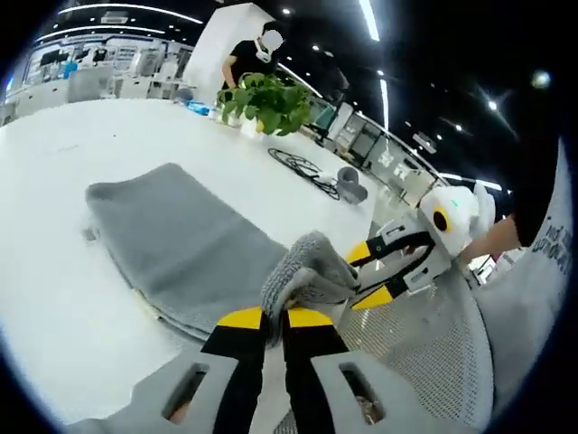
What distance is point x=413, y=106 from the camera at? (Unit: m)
3.012 meters
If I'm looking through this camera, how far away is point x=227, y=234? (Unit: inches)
9.3 inches
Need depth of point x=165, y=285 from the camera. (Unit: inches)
5.7 inches
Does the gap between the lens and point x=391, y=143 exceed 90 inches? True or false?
true
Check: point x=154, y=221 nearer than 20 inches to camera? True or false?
true
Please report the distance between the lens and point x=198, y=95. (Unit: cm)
234.6 centimeters
